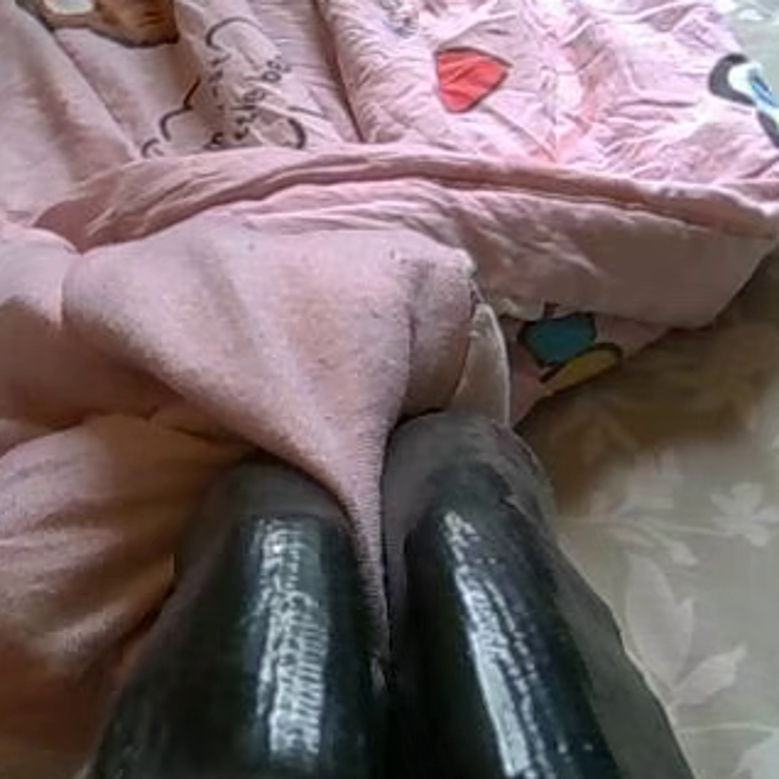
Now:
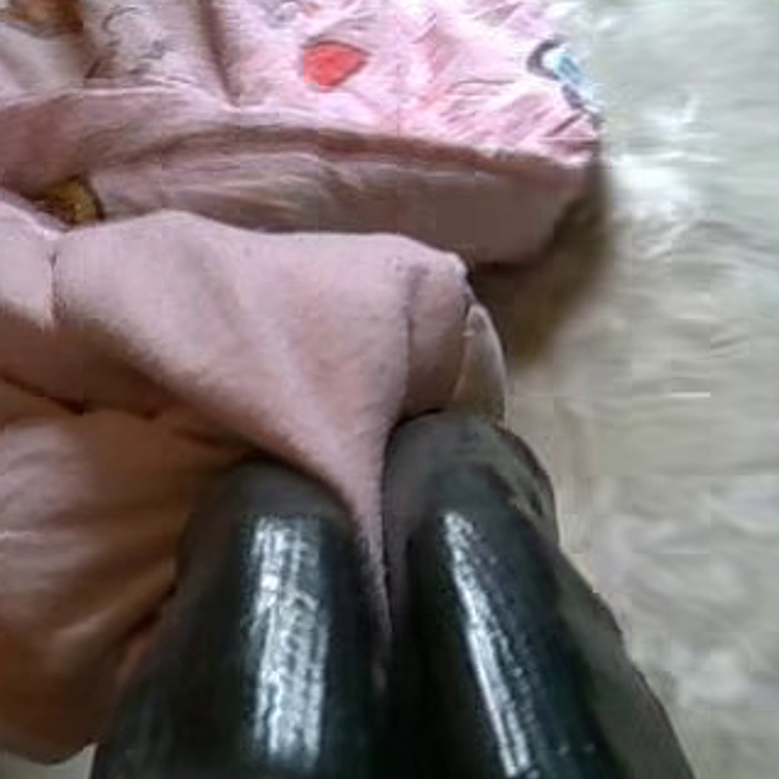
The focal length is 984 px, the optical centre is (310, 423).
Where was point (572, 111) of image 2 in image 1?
[776, 148]
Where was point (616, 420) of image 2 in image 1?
out of view
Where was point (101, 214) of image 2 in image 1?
hidden
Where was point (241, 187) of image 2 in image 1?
hidden
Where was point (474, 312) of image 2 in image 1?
on the gripper
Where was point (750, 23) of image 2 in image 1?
out of view
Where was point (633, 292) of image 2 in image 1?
out of view
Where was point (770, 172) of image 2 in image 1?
out of view
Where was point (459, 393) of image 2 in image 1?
on the gripper
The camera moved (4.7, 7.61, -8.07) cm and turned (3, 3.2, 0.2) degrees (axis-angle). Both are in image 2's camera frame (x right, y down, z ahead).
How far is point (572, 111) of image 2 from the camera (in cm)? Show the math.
Same point in image 1: (776, 148)
Lens distortion: small
Without the rotation = (776, 148) rotated by (-3, -3.2, -0.2) degrees = (704, 207)
Parallax in x = 704 − 572 = 132 px
Pixels from centre = 704 − 310 = 394 px
Depth = (focal length × move right − pixels from centre × move ahead) / parallax = (984 × 4.7 − 394 × (-8.07)) / 132 = (4624.8 − (-3179.58)) / 132 = 7804.38 / 132 = 59.1 cm
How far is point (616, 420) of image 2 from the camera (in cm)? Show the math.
Same point in image 1: out of view, so can't triangulate
Depth by eye ≈ 47.7 cm
